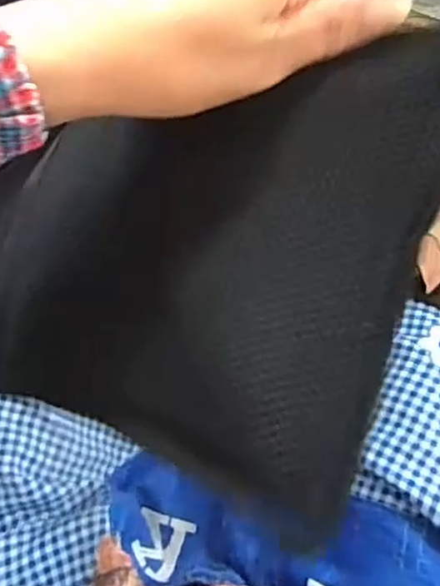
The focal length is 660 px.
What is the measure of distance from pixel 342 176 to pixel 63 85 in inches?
4.17

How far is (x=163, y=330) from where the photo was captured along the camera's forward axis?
0.264m

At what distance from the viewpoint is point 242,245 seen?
0.254 meters

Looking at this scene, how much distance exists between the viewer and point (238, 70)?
230 millimetres

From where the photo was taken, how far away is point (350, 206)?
240 mm

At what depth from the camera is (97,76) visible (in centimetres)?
21.0

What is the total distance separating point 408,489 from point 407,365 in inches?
3.61

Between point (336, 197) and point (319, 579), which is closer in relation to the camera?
point (336, 197)

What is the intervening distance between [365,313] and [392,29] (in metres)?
0.112

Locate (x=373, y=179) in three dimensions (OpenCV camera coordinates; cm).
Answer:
(5.5, -4.1, 23.9)

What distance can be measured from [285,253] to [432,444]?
1.053 ft

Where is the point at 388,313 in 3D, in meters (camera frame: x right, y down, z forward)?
(0.056, 0.006, 0.227)

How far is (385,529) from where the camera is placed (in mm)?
507

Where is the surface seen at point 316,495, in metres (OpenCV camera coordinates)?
(0.030, 0.064, 0.222)

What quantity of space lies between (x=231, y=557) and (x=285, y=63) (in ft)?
1.456

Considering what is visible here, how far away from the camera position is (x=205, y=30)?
0.713 feet

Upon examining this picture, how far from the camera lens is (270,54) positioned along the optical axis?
232mm

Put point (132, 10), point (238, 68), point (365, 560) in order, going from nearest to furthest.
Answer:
point (132, 10) → point (238, 68) → point (365, 560)

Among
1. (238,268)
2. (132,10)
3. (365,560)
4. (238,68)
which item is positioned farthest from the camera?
(365,560)

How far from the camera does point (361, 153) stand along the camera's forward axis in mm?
242

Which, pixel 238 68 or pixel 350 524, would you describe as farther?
pixel 350 524

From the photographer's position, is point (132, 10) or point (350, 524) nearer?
point (132, 10)

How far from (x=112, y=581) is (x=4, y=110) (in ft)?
1.189
